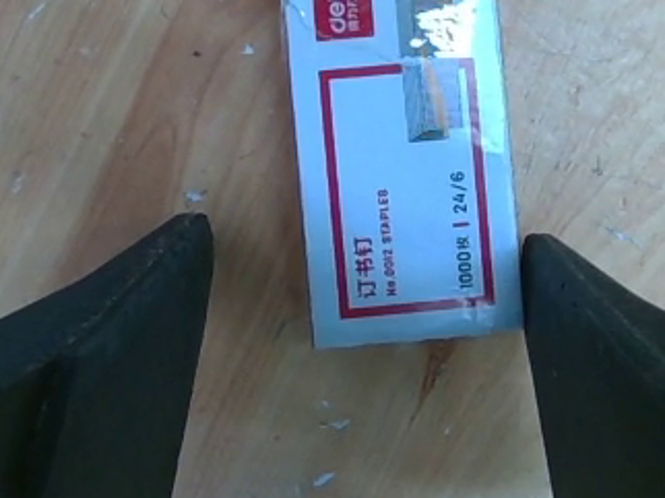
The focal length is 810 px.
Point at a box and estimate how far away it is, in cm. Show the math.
Pixel: (393, 44)
Edge pixels: (299, 153), (506, 134)
Span in pixels = √((506 − 299)² + (153 − 134)²) = 208 px
Actual span ≈ 3.6 cm
Depth = focal length × actual span ÷ span in pixels = 810 × 3.6 ÷ 208 = 14.0 cm
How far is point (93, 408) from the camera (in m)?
0.092
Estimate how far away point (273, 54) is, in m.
0.154
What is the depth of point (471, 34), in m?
0.139
